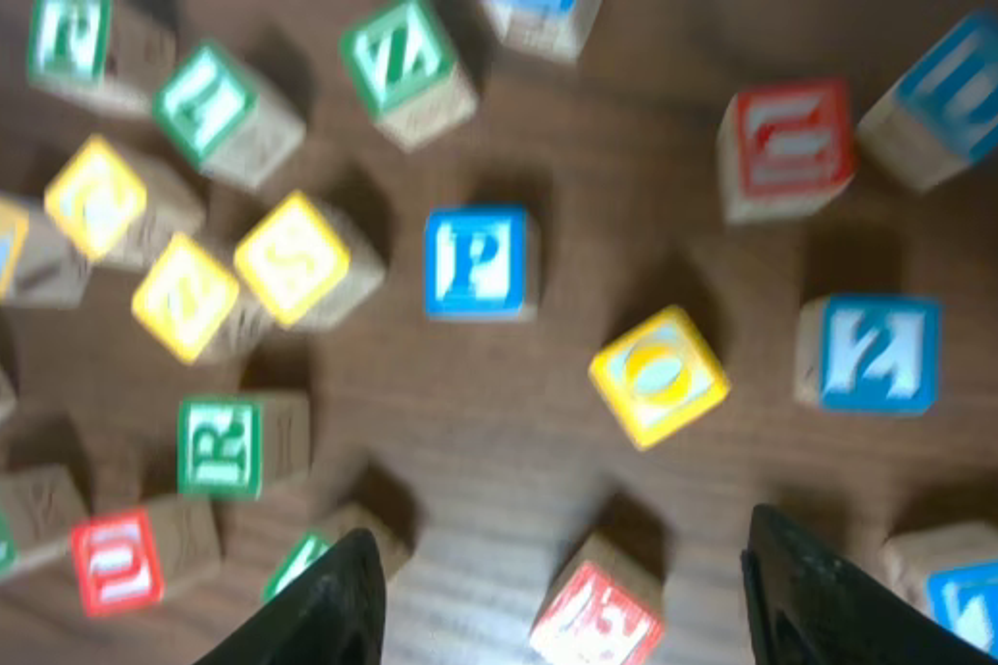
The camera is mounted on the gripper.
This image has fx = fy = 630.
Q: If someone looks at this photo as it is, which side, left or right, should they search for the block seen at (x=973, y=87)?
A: right
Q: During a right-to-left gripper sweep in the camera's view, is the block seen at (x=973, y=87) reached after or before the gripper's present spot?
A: before
